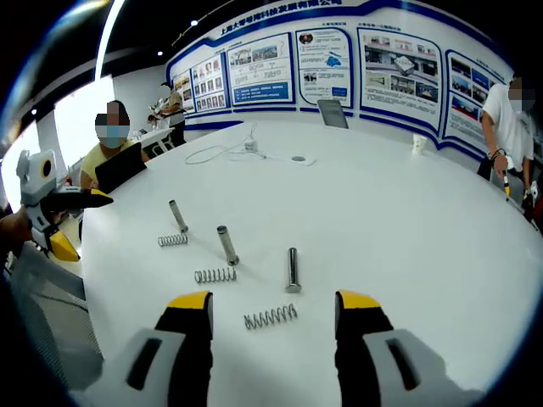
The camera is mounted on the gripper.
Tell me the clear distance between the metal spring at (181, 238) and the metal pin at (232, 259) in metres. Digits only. 0.09
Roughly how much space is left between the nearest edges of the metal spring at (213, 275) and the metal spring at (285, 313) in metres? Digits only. 0.05
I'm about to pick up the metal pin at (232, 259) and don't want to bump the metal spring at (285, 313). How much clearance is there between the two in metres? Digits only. 0.07
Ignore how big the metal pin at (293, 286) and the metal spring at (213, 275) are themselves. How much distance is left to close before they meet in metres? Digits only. 0.06
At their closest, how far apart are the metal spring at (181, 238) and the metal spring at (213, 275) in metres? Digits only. 0.07
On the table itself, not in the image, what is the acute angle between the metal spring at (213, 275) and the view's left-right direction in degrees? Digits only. 8
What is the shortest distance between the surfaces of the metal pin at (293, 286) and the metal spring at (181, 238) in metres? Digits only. 0.16
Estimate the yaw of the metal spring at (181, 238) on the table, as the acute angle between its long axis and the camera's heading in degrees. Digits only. 81
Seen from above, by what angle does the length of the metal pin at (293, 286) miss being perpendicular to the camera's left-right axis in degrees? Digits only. 6
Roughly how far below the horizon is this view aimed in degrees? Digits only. 35
